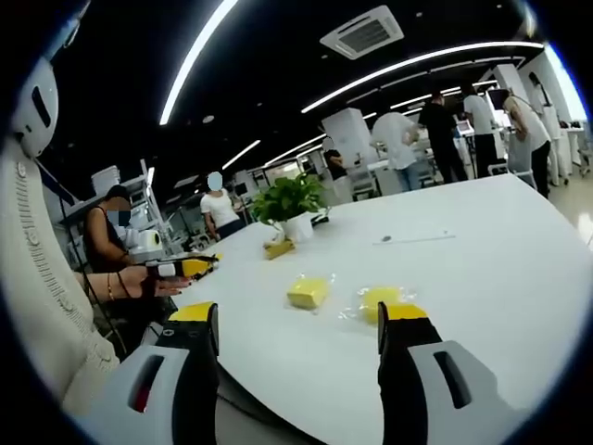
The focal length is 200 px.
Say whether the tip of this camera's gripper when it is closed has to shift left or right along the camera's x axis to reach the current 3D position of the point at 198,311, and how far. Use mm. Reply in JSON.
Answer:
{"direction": "left", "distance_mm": 65}

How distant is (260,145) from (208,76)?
3469 millimetres

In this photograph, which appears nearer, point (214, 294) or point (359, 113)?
point (214, 294)

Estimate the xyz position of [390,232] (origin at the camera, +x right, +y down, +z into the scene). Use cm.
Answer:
(34.1, 4.9, 66.4)

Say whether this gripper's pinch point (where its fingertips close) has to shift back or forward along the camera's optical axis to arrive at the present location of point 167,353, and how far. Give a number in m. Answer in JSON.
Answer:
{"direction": "back", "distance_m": 0.076}

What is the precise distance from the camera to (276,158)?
546.4cm

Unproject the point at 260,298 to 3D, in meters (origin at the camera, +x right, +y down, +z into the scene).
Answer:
(-0.117, 0.251, 0.570)

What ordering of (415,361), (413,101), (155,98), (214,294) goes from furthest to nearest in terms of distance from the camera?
(413,101) > (155,98) > (214,294) > (415,361)

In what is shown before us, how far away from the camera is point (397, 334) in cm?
6.6

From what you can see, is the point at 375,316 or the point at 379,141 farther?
the point at 379,141

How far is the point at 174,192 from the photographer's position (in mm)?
5163

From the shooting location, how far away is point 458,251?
372mm

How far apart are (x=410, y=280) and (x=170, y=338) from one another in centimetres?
46.0

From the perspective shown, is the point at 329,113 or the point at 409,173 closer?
the point at 409,173

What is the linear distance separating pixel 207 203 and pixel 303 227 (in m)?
1.40

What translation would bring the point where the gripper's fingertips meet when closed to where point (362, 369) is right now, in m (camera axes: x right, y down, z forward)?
(0.091, 0.183, 0.101)

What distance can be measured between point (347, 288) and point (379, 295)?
0.438ft

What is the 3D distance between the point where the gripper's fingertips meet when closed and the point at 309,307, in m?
0.36

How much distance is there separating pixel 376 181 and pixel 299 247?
2836 mm

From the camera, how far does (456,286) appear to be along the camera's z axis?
0.29 metres

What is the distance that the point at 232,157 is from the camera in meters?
5.32

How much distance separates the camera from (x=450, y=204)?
2.072 ft

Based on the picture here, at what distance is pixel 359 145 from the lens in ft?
17.25

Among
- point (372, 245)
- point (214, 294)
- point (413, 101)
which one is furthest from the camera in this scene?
point (413, 101)

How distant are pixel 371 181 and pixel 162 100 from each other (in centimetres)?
360.7

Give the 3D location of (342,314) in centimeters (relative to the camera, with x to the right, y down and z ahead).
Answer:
(9.6, 20.8, 38.0)

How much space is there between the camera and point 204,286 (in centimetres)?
82.0
